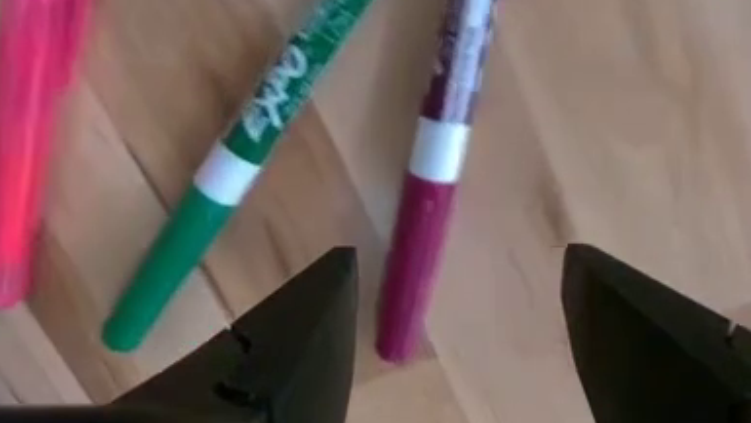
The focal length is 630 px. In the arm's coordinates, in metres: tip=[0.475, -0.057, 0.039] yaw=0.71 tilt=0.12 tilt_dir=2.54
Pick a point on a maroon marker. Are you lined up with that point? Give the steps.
Maroon marker: at (455, 86)
Going straight down, the gripper lands at: (459, 207)
Gap right in the image ≈ -0.001 m
Gap up in the image ≈ 0.028 m
Image right, in the arm's axes = (cos(yaw), sin(yaw)) = (cos(0.71), sin(0.71)) = (0.758, 0.652)
Image up, in the arm's axes = (-sin(yaw), cos(yaw)) = (-0.652, 0.758)
Move = gap right · image right + gap up · image up = -0.001 · (0.758, 0.652) + 0.028 · (-0.652, 0.758) = (-0.019, 0.021) m
Target = tip + move = (0.475, -0.057) + (-0.019, 0.021) = (0.456, -0.036) m
Distance to move = √((-0.019)² + 0.021²) = 0.028 m
Lined up (within 0.02 m)? 0.028 ≥ 0.02, so no
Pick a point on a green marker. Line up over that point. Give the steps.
Green marker: at (283, 104)
Going straight down, the gripper lands at: (459, 207)
Gap right in the image ≈ -0.037 m
Gap up in the image ≈ 0.024 m
Image right, in the arm's axes = (cos(yaw), sin(yaw)) = (cos(0.71), sin(0.71)) = (0.758, 0.652)
Image up, in the arm's axes = (-sin(yaw), cos(yaw)) = (-0.652, 0.758)
Move = gap right · image right + gap up · image up = -0.037 · (0.758, 0.652) + 0.024 · (-0.652, 0.758) = (-0.044, -0.006) m
Target = tip + move = (0.475, -0.057) + (-0.044, -0.006) = (0.431, -0.063) m
Distance to move = √((-0.044)² + (-0.006)²) = 0.044 m
Lined up before the move (within 0.02 m)? 0.044 ≥ 0.02, so no
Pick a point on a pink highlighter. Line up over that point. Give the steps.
Pink highlighter: at (28, 104)
Going straight down, the gripper lands at: (459, 207)
Gap right in the image ≈ -0.093 m
Gap up in the image ≈ 0.024 m
Image right, in the arm's axes = (cos(yaw), sin(yaw)) = (cos(0.71), sin(0.71)) = (0.758, 0.652)
Image up, in the arm's axes = (-sin(yaw), cos(yaw)) = (-0.652, 0.758)
Move = gap right · image right + gap up · image up = -0.093 · (0.758, 0.652) + 0.024 · (-0.652, 0.758) = (-0.086, -0.042) m
Target = tip + move = (0.475, -0.057) + (-0.086, -0.042) = (0.389, -0.099) m
Distance to move = √((-0.086)² + (-0.042)²) = 0.096 m
Lined up before the move (within 0.02 m)? 0.096 ≥ 0.02, so no
